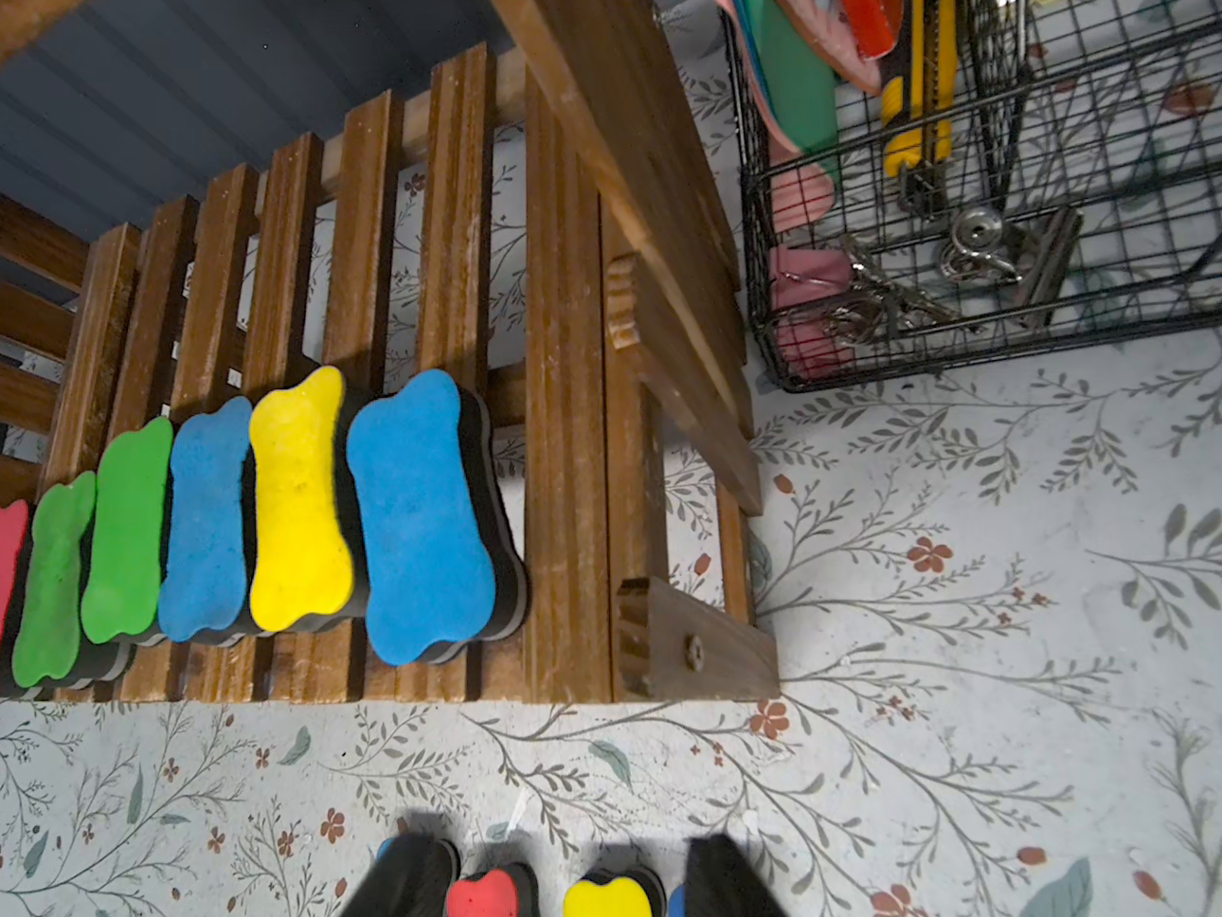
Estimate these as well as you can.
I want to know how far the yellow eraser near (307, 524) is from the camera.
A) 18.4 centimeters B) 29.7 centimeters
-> A
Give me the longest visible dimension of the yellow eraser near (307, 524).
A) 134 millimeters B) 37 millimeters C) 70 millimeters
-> C
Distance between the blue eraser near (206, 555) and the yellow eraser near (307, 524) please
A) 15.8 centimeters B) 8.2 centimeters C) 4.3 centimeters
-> C
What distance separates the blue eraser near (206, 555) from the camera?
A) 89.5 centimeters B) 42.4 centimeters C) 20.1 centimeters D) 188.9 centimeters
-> C
